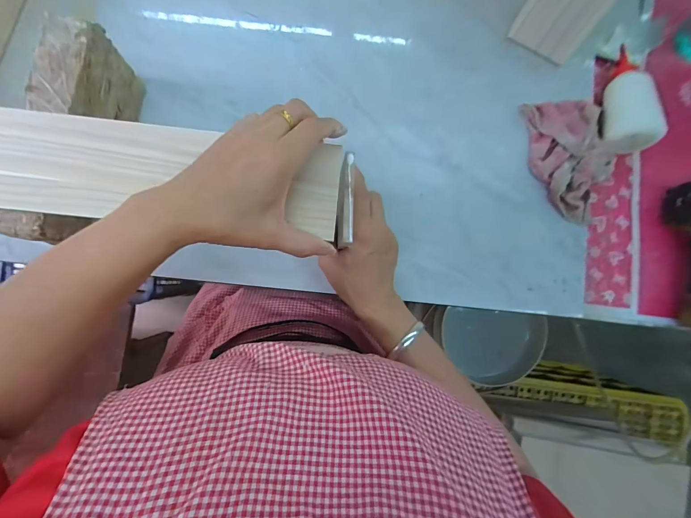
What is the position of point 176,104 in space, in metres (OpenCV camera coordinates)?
(-0.212, -0.194, 0.408)

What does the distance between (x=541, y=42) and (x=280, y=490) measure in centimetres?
57.8

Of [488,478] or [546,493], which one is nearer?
[488,478]

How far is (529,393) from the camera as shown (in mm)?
835

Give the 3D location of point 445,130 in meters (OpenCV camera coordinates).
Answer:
(0.132, -0.169, 0.427)

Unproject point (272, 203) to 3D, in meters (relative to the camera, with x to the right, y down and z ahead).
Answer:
(-0.056, -0.042, 0.248)

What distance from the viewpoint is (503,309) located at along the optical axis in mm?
419

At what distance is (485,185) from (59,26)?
48.1 cm

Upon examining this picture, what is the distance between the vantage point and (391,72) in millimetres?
424

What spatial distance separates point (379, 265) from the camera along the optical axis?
1.144ft

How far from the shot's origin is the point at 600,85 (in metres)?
0.478

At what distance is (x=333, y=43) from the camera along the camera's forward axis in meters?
0.431

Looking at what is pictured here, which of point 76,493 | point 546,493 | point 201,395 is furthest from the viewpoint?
point 546,493

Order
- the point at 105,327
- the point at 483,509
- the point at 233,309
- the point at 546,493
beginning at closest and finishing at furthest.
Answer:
the point at 483,509
the point at 105,327
the point at 546,493
the point at 233,309

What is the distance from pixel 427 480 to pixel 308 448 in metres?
0.063

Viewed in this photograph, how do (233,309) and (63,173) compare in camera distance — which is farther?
(233,309)

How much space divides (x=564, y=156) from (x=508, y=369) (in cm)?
55.6

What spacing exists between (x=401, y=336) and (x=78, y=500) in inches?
10.58

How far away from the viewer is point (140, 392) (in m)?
0.195

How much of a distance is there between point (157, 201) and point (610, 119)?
563 mm

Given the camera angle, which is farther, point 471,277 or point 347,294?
point 471,277

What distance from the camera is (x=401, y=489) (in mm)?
165

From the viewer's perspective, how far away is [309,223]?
285 millimetres
